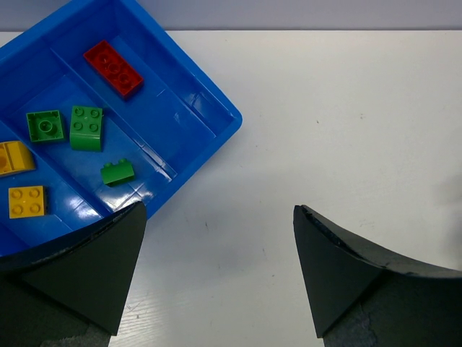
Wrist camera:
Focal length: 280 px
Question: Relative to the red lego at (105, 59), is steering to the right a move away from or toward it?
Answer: Away from.

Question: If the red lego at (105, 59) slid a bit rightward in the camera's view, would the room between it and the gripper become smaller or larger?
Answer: Smaller.

